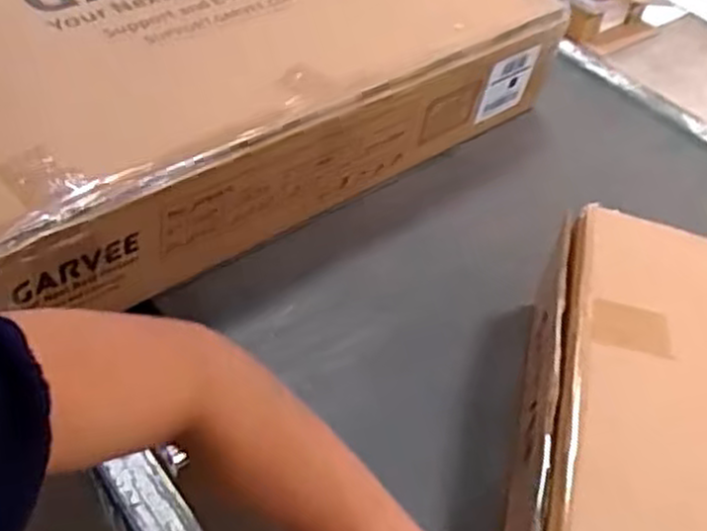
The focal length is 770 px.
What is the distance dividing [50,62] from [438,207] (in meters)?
0.521

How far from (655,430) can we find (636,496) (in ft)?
0.191

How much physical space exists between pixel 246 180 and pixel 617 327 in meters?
0.380

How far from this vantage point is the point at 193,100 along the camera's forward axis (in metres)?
0.943

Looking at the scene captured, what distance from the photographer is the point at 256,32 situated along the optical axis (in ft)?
3.039

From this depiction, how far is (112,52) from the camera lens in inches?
34.37

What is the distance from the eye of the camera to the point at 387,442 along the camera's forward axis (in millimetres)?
776

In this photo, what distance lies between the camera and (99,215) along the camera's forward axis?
683 mm

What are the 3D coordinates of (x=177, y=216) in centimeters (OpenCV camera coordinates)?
(-17.6, -5.0, 75.0)

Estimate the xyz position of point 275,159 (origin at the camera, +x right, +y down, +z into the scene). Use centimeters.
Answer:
(-8.3, -11.2, 80.1)

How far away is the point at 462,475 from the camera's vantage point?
0.768m

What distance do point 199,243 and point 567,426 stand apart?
39.7 centimetres

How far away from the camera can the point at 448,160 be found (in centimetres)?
109.7

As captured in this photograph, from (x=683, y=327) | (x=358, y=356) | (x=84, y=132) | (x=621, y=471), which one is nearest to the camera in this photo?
(x=621, y=471)

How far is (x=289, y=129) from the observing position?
0.792m

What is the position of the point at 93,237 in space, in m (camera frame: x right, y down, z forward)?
(-0.242, -0.026, 0.693)

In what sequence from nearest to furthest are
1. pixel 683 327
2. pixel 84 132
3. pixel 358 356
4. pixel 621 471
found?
pixel 621 471
pixel 683 327
pixel 358 356
pixel 84 132

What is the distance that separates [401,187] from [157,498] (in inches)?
21.33

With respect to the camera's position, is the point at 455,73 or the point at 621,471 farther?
the point at 455,73

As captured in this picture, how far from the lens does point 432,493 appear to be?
753 mm

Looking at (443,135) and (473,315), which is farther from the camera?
(443,135)

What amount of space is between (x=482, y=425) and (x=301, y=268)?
26.7 cm

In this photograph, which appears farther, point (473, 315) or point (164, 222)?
point (473, 315)
